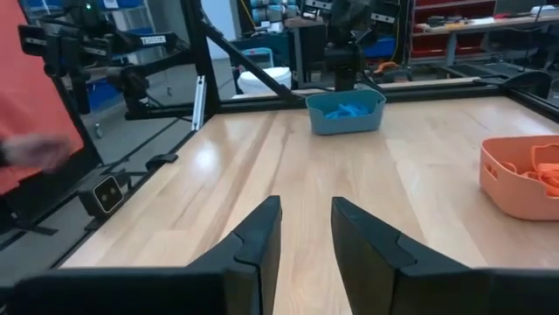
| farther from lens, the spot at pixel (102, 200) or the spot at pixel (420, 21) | The spot at pixel (420, 21). |
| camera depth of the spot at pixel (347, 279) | 0.3ft. |
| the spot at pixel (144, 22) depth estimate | 16.0ft. |
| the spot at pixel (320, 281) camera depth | 0.9ft. |
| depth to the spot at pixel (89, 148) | 8.3ft. |
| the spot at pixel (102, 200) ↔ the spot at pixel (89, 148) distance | 8.5ft. |
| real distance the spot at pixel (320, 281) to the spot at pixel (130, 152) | 10.3ft. |
